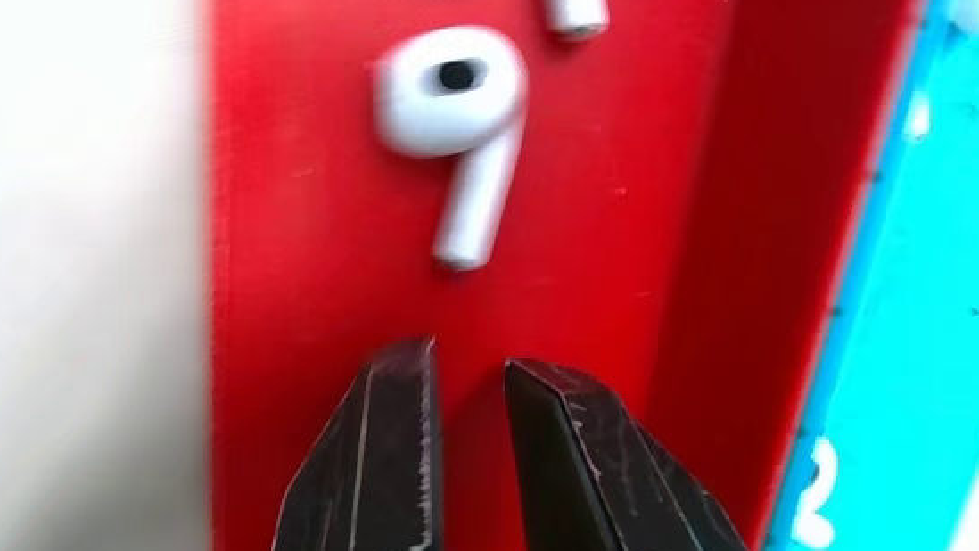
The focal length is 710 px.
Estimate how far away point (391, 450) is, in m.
0.068
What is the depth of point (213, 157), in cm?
9.2
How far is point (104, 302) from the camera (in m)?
0.097
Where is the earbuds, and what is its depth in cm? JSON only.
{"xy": [459, 111], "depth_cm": 9.0}
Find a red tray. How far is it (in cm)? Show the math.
Location: (305, 264)
Opposite edges: (211, 304), (828, 304)
Size in the image = 828 - 211 = 617 px
Physical size ≈ 7.9 cm
Distance from the camera = focal length * physical size / size in the image = 710 * 7.9 / 617 = 9.1 cm
